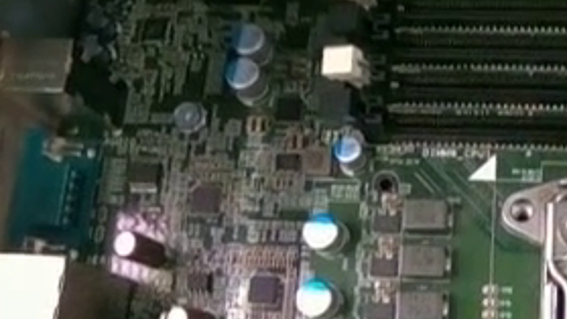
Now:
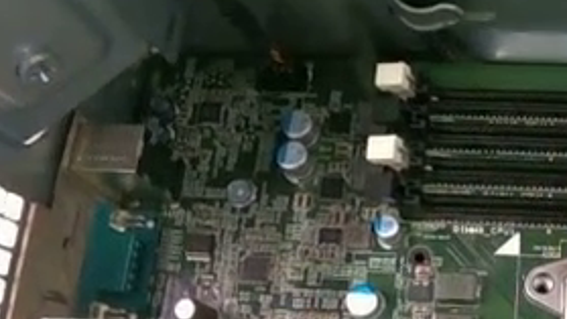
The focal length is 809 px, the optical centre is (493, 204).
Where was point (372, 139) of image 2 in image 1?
[328, 51]
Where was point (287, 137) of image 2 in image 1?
[237, 53]
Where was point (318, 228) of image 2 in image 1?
[274, 154]
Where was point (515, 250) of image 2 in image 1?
[491, 175]
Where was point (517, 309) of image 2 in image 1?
[493, 239]
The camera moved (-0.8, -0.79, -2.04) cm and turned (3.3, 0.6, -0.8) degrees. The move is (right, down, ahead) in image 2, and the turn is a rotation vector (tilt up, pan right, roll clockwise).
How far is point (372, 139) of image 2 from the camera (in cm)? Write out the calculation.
In image 1: (328, 51)
Lens distortion: small
Corrected for the turn = (328, 51) rotated by (-3.3, -0.6, 0.8) degrees = (323, 96)
Disparity in x = 323 - 372 = -49 px
Pixels from centre = 323 - 493 = -170 px
Depth = (focal length * move right - pixels from centre * move ahead) / disparity = (809 * (-0.8) - (-170) * (-2.04)) / (-49) = (-647.2 - 346.8) / (-49) = -994 / (-49) = 20.3 cm
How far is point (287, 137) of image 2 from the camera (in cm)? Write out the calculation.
In image 1: (237, 53)
Lens distortion: small
Corrected for the turn = (237, 53) rotated by (-3.3, -0.6, 0.8) degrees = (232, 97)
Disparity in x = 232 - 287 = -55 px
Pixels from centre = 232 - 493 = -261 px
Depth = (focal length * move right - pixels from centre * move ahead) / disparity = (809 * (-0.8) - (-261) * (-2.04)) / (-55) = (-647.2 - 532.44) / (-55) = -1179.64 / (-55) = 21.4 cm
